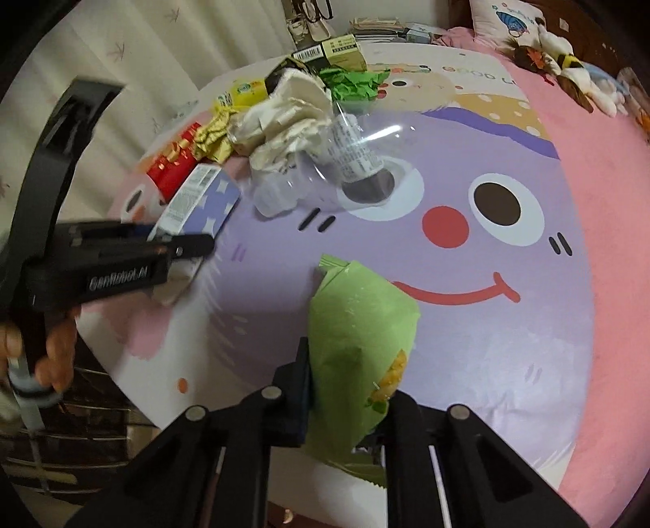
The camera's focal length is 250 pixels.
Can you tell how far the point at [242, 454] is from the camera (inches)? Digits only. 1.9
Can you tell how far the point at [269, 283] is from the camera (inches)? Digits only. 6.7
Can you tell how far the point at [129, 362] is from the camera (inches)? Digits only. 7.2
